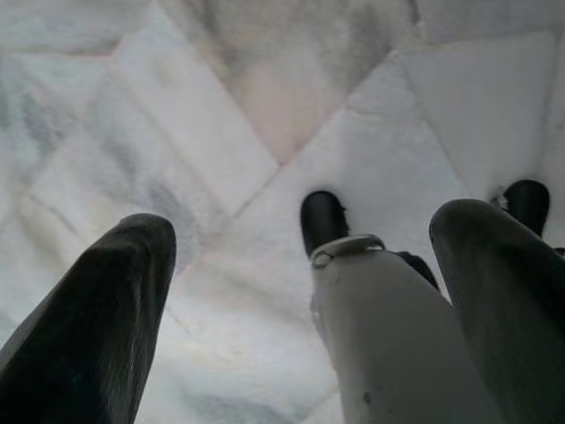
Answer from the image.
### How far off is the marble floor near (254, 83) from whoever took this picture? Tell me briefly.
I'd estimate 59.3 cm.

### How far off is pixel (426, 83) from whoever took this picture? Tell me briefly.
I'd estimate 58.5 cm.

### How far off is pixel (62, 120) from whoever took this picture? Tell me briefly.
I'd estimate 61.6 cm.

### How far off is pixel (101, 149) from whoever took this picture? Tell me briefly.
I'd estimate 62.1 cm.

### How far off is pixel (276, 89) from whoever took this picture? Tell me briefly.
I'd estimate 59.4 cm.

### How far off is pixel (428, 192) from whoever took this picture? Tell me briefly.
I'd estimate 61.1 cm.

